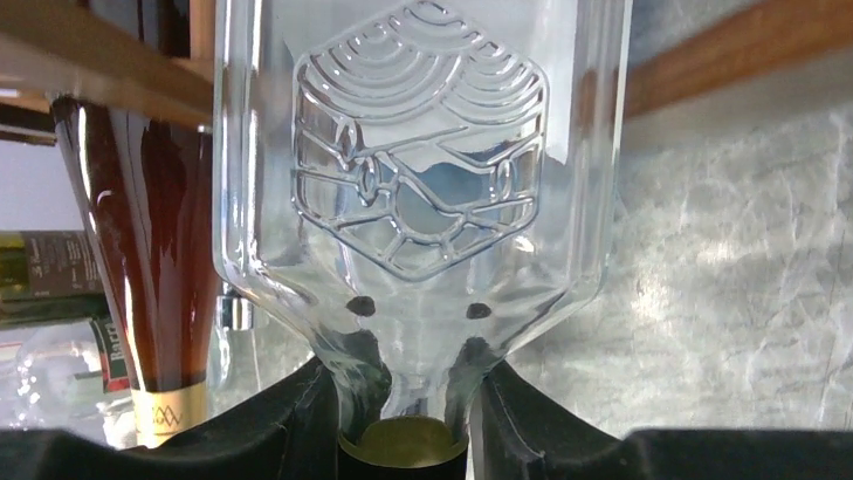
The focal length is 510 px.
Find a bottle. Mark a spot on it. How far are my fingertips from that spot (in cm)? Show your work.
Where the fingertips would meet: at (413, 342), depth ≈ 14.9 cm
Bottle: at (12, 280), depth ≈ 35.6 cm
Ahead = object depth - fingertip depth = 35.6 - 14.9 = 20.7 cm
Right of the fingertips ≈ -29.2 cm
Down from the fingertips ≈ -1.7 cm
Total distance = sqrt(ahead^2 + right^2 + down^2) = sqrt(20.7^2 + (-29.2)^2 + (-1.7)^2) = 35.8 cm
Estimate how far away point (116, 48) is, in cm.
8.0
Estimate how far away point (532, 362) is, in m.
0.260
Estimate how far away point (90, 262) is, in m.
0.383
